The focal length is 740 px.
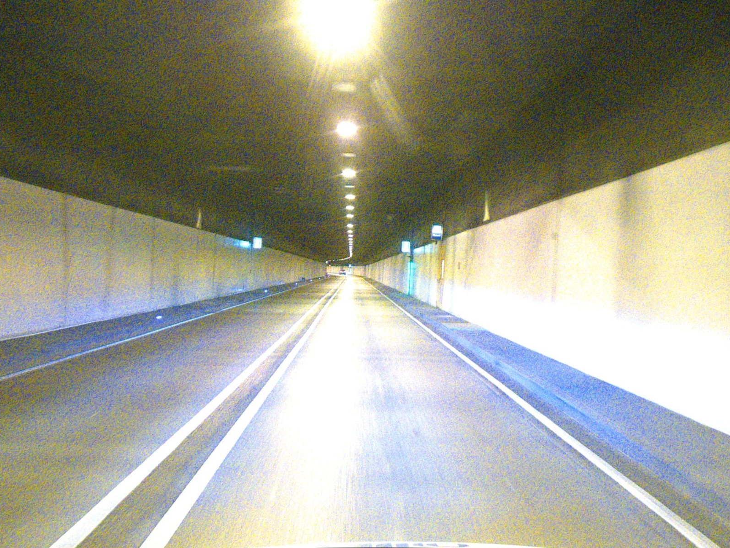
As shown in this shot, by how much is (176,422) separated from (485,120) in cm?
1192

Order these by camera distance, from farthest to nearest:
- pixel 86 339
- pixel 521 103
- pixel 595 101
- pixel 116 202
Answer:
pixel 116 202 > pixel 521 103 > pixel 86 339 > pixel 595 101

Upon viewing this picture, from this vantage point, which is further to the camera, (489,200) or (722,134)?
(489,200)

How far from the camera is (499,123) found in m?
17.5

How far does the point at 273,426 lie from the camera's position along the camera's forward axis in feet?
24.1

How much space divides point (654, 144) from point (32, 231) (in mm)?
10937

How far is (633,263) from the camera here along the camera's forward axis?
9291mm

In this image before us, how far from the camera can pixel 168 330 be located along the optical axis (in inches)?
731

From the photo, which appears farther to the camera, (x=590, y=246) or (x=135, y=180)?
(x=135, y=180)

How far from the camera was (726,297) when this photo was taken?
22.8 feet

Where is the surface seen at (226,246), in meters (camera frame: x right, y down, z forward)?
(-6.52, -1.24, 34.81)

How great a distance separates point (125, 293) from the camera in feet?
64.5

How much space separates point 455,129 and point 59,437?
13.6 metres

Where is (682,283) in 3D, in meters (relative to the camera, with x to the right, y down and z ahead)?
(3.42, 0.10, 7.90)

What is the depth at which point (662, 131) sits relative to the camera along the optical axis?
28.1 ft

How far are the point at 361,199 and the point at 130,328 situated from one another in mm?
18936

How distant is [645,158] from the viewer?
29.4 feet

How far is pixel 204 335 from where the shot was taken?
56.8 feet

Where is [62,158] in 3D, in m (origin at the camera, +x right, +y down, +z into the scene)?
(-6.17, -2.24, 15.08)

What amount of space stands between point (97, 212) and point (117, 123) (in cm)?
232

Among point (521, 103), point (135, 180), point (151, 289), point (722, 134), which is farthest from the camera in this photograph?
point (151, 289)

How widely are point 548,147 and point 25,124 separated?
9523mm
